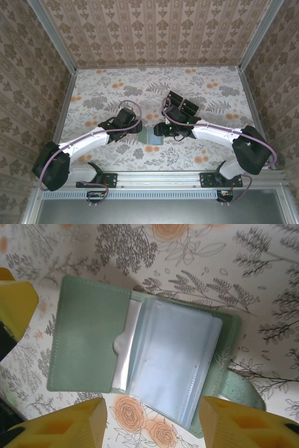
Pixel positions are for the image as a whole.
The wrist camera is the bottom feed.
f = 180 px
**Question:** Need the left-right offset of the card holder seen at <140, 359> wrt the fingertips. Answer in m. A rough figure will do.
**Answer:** left: 0.01 metres

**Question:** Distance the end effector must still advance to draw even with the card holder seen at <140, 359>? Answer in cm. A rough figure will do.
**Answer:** 8 centimetres

